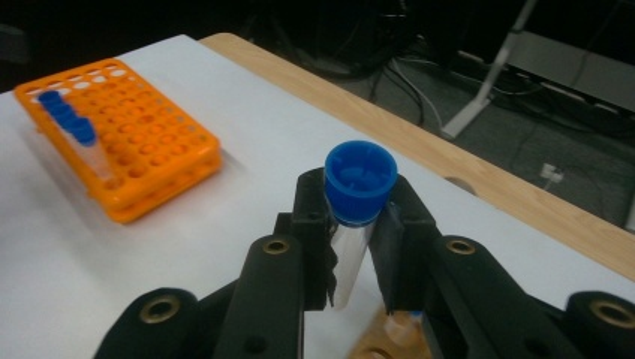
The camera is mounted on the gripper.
In terms of the image's left and right, which way does the orange rack near (162,151) go to reach the blue cap near (360,168)?
Answer: right
Answer farther or closer: relative to the camera, which way must the blue cap near (360,168) move to reach the orange rack near (162,151)?
Answer: farther
